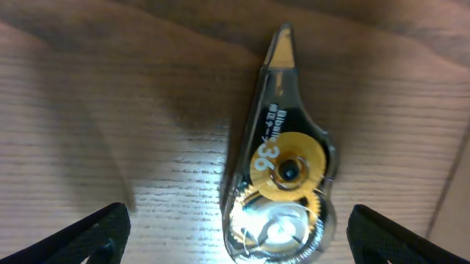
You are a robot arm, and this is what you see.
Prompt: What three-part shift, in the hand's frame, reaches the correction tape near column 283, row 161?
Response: To get to the correction tape near column 283, row 161: 0.7 inches right, 1.0 inches up and 0.0 inches forward.

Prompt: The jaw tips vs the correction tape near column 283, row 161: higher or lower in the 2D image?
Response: In the 2D image, the jaw tips appear lower than the correction tape near column 283, row 161.

